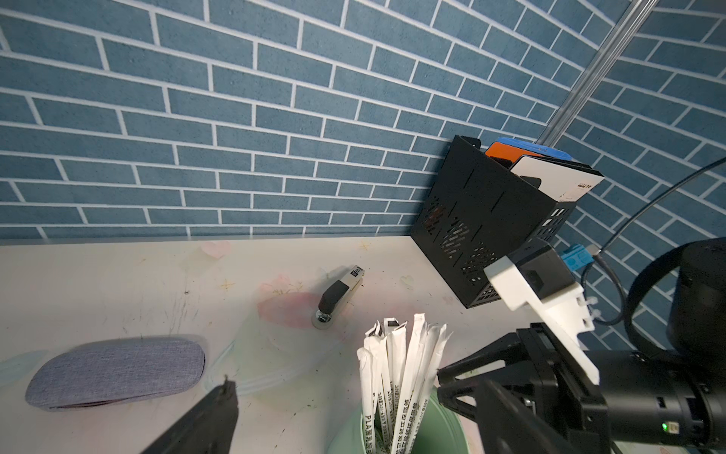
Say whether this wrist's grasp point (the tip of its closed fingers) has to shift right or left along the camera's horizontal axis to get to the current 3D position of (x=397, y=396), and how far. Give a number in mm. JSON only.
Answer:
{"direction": "right", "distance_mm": 34}

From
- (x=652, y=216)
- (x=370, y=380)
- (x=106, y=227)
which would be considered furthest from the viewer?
(x=652, y=216)

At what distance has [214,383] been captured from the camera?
34.2 cm

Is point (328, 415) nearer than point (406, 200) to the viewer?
Yes

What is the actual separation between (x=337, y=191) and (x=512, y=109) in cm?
45.6

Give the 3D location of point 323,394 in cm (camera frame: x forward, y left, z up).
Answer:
(37.2, 4.5, -20.6)

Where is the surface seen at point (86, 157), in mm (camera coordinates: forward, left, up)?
(388, 409, 124)

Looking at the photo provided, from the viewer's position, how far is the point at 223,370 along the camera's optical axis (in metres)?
0.357

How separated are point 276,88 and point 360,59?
0.491 feet

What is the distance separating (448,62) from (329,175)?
0.305m

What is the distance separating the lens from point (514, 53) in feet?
1.686

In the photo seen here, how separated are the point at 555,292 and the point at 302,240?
49.6 cm

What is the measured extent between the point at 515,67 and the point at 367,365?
644mm

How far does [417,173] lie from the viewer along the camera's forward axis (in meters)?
0.628

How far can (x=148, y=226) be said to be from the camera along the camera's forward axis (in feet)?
1.594

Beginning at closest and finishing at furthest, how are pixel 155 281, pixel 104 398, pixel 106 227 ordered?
pixel 104 398 < pixel 155 281 < pixel 106 227

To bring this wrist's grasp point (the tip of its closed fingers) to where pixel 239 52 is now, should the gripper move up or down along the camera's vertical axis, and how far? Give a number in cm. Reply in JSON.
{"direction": "up", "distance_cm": 31.0}

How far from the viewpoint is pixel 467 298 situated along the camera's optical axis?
22.58 inches

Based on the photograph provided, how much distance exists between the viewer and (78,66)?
32.7 centimetres

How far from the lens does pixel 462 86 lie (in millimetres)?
524

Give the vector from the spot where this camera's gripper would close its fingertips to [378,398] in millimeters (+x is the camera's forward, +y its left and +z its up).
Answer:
(101, -18, -61)

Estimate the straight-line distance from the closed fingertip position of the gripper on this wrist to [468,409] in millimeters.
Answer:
168

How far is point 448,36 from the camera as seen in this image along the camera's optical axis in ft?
1.488

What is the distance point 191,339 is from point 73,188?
0.304 m

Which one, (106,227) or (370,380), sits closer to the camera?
(370,380)

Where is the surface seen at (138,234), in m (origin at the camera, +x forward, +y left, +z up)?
(0.489, 0.415, 0.016)

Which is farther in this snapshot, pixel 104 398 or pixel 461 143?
pixel 461 143
